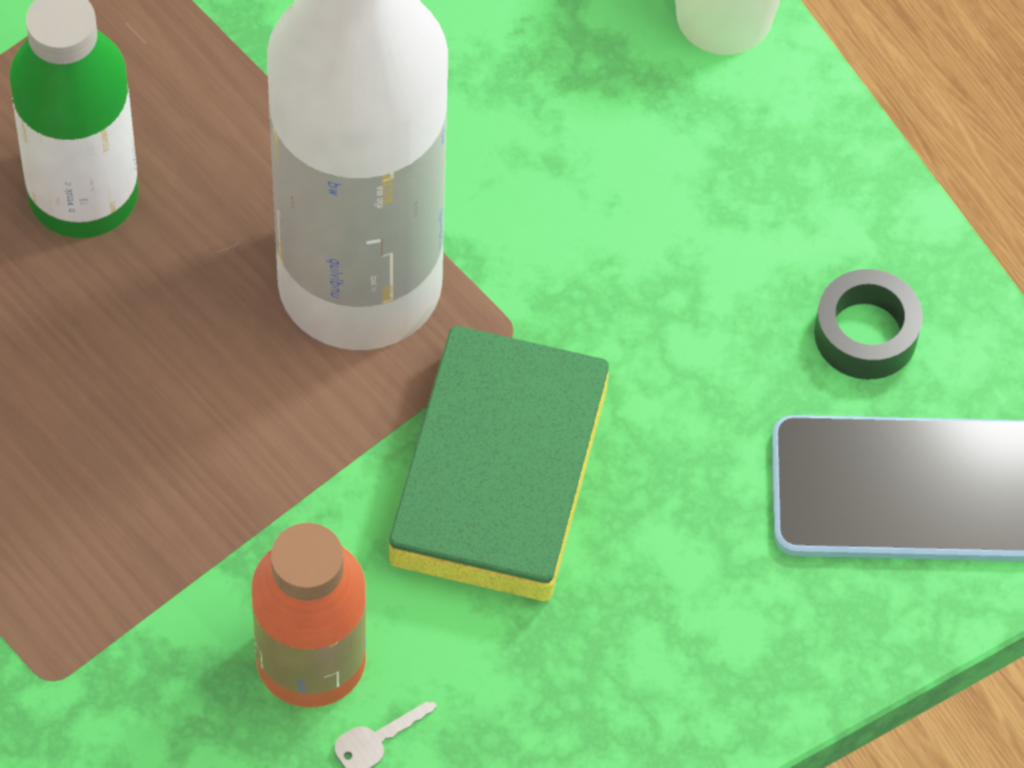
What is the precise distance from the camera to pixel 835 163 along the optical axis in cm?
185.1

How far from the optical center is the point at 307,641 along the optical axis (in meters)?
1.650

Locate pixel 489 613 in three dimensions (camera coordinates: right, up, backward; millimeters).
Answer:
(-10, -101, -1734)

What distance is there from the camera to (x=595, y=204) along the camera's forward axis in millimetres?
1837

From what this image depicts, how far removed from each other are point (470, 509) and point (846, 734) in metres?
0.192

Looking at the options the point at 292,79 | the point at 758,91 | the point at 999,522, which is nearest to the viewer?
the point at 292,79

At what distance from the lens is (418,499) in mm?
1732

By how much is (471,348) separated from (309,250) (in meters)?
0.092

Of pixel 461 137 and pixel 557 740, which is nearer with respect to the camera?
pixel 557 740

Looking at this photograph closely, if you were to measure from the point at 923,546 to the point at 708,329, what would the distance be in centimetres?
14.7

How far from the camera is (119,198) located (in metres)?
1.804

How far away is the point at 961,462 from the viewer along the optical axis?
176.7 cm

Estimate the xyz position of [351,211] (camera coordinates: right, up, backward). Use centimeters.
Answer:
(-6.9, 7.4, -168.7)

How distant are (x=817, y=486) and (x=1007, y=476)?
0.086 m

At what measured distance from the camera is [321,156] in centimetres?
165.4

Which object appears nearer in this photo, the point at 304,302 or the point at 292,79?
the point at 292,79

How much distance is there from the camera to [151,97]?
1.857 meters
